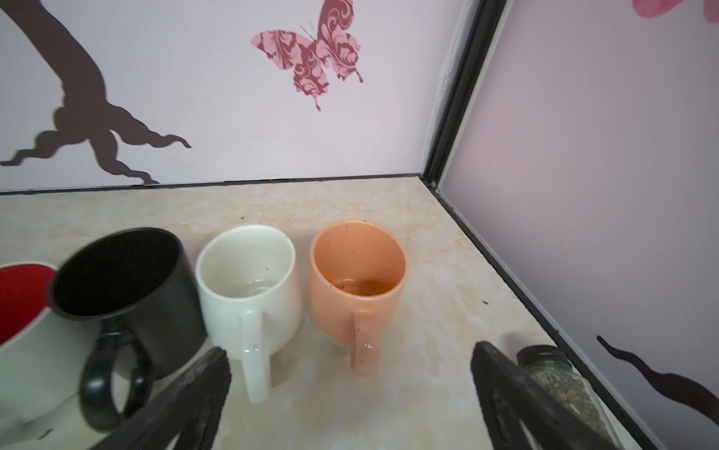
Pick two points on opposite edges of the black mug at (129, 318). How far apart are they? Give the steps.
Physical span ~ 12.1 cm
Endpoints: (104, 237), (151, 386)
Span in the image = sqrt((151 - 104)**2 + (386 - 237)**2) = 156 px
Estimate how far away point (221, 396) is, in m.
0.09
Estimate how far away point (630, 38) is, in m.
0.26
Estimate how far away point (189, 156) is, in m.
0.44
